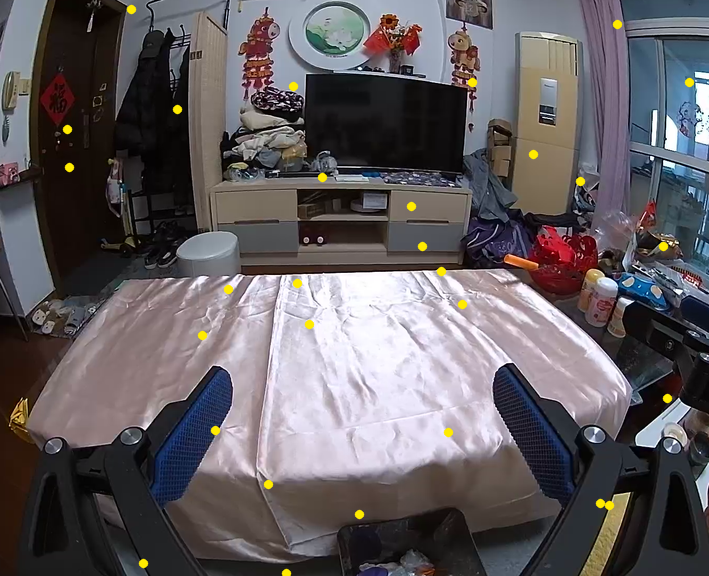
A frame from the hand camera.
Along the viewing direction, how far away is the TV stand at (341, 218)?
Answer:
5.9 ft.
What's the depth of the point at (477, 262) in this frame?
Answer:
5.9 ft.
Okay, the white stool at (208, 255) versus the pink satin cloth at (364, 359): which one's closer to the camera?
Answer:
The pink satin cloth.
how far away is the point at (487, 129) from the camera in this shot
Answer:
6.8 ft.
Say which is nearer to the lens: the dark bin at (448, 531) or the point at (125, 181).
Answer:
The dark bin at (448, 531).
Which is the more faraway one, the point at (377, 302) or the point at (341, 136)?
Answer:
The point at (341, 136).
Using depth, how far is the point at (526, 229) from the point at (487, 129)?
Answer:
2.9 ft.
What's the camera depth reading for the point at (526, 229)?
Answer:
5.9 ft.
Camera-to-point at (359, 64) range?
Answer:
5.9 ft.
